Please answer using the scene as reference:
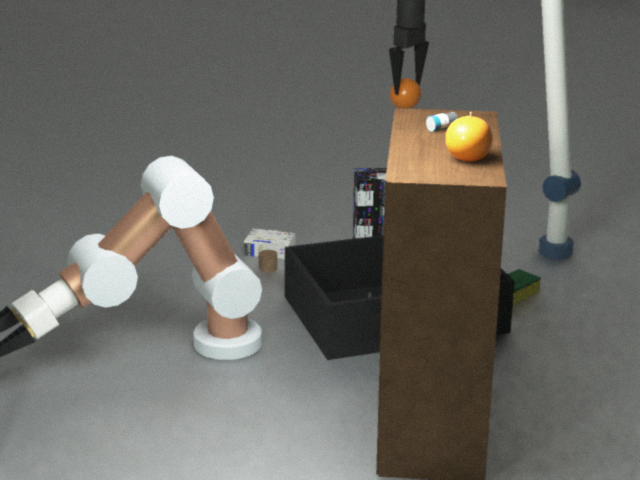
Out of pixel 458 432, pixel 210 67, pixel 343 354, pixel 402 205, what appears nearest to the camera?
pixel 402 205

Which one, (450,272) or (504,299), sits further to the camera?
(504,299)

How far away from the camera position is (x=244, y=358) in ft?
7.927

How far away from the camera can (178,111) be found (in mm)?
3922

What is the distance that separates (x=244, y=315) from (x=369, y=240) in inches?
16.09

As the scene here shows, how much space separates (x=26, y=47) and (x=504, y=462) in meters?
3.154

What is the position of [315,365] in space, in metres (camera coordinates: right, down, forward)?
(-0.009, 0.246, 2.393)

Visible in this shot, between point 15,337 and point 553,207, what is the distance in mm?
1293

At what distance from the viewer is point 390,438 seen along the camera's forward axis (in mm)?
2012

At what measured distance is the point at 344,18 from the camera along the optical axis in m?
5.154

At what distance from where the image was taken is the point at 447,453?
6.605 ft

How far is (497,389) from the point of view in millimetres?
2313

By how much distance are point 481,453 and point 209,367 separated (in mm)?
619

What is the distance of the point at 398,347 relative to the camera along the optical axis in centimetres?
194.4

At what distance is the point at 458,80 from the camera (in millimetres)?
4286

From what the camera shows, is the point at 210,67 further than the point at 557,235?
Yes

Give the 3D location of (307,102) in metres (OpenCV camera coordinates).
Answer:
(-0.041, -0.454, 4.026)
